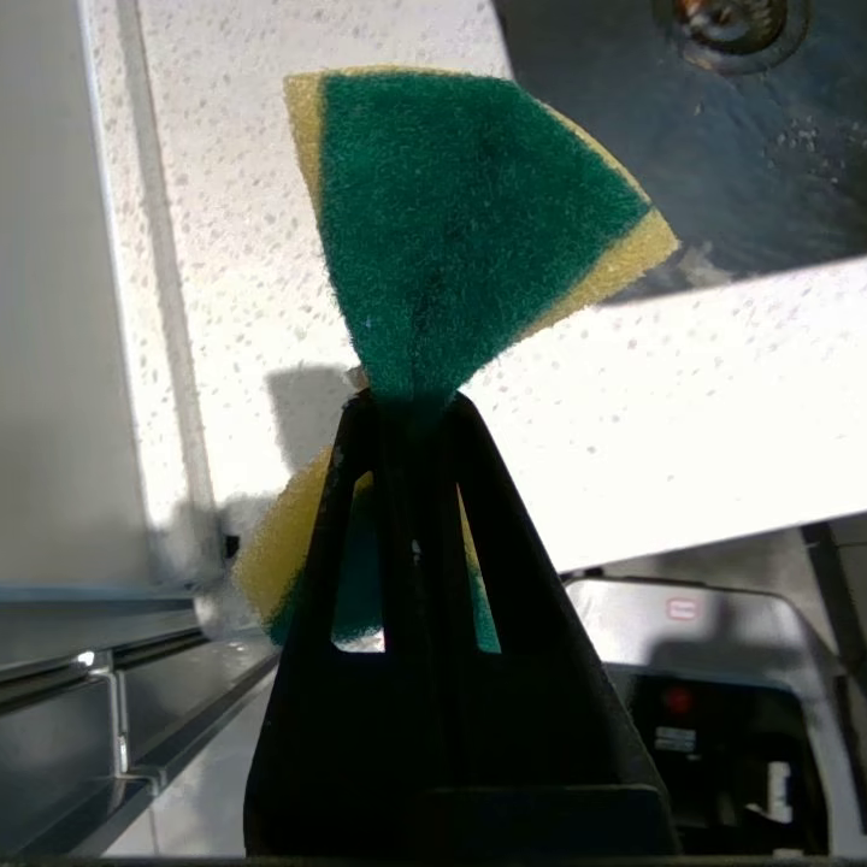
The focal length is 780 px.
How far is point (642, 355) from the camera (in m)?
0.31
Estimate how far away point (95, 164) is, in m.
0.28
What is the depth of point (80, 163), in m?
0.26
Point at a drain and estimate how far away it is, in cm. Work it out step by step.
Position in the image: (737, 37)
Opposite edges: (672, 37), (803, 37)
Size in pixels = 803 − 672 = 131 px
True size ≈ 10.0 cm
Distance = focal length × true size ÷ size in pixels = 780 × 10.0 ÷ 131 = 59.5 cm
